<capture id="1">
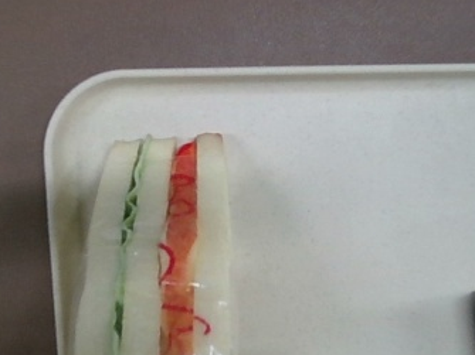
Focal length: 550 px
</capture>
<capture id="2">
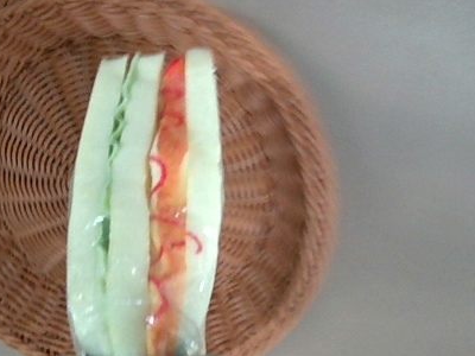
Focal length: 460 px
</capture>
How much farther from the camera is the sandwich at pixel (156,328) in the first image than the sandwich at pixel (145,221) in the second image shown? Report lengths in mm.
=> 38
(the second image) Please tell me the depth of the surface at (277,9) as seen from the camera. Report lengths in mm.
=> 299
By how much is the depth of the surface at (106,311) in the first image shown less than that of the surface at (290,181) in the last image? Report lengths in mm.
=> 137
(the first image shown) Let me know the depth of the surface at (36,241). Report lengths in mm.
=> 236
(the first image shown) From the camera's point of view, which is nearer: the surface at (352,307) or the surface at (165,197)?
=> surface at (165,197)
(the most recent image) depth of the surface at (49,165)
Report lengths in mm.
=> 329
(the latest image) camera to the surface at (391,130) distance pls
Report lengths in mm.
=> 324
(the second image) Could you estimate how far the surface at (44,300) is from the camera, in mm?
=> 363
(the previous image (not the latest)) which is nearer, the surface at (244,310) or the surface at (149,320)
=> surface at (149,320)
